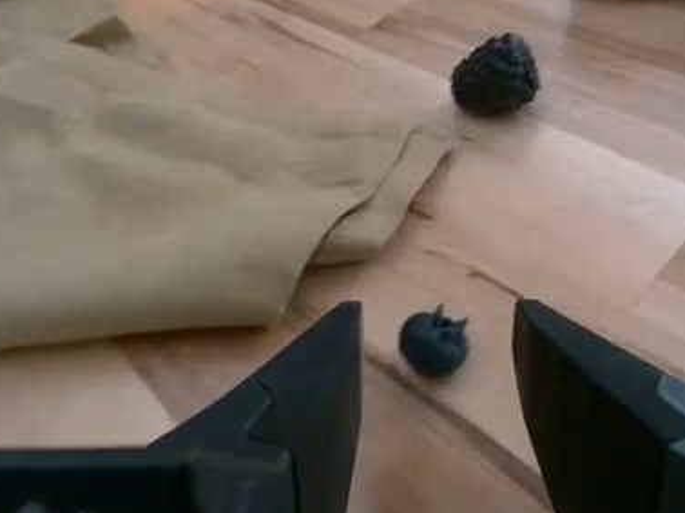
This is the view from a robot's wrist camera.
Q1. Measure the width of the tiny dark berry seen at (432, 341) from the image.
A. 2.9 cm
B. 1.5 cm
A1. B. 1.5 cm

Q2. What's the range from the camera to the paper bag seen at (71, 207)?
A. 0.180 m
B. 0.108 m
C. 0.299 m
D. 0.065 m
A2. A. 0.180 m

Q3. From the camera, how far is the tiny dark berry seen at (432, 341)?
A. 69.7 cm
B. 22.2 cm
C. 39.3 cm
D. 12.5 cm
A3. D. 12.5 cm

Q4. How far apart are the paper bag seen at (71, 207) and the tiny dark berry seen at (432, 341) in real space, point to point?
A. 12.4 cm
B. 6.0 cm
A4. A. 12.4 cm

